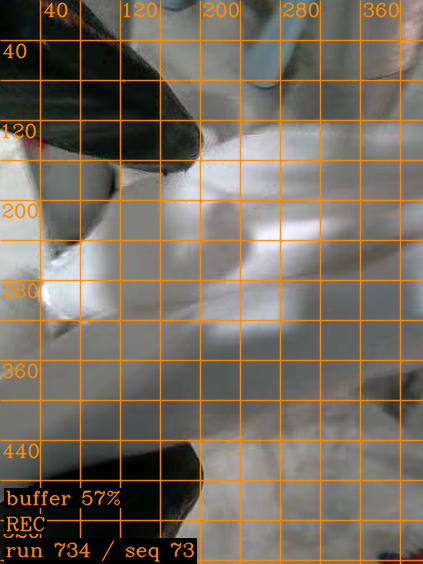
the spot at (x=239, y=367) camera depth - 2.9 in
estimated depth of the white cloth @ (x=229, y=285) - 3.3 in
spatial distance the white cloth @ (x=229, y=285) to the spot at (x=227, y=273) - 0.2 in
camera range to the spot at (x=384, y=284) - 2.8 in
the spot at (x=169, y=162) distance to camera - 3.7 in
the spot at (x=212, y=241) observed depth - 4.0 in
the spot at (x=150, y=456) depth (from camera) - 3.1 in
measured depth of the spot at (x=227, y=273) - 3.4 in
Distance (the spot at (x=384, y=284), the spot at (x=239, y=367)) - 1.1 in
